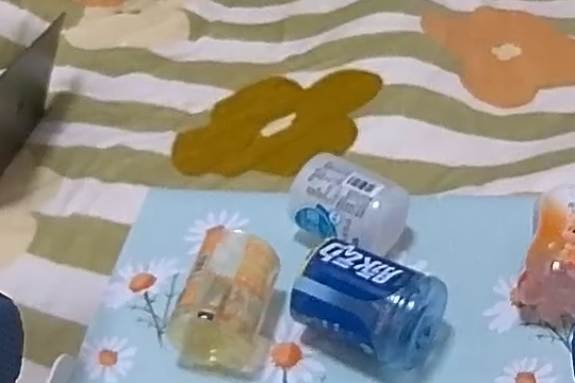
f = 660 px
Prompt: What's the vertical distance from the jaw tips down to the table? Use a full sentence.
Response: The tool tip's height over the table is 0.276m.

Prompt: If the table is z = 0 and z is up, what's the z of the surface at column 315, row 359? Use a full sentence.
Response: The surface at column 315, row 359 is 0.000m above the table.

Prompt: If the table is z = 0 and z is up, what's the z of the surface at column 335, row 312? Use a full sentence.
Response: The surface at column 335, row 312 is 0.046m above the table.

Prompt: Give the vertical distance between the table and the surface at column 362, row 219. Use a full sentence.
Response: The surface at column 362, row 219 is 0.050m above the table.

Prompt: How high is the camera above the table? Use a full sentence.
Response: The lens's height over the table is 0.379m.

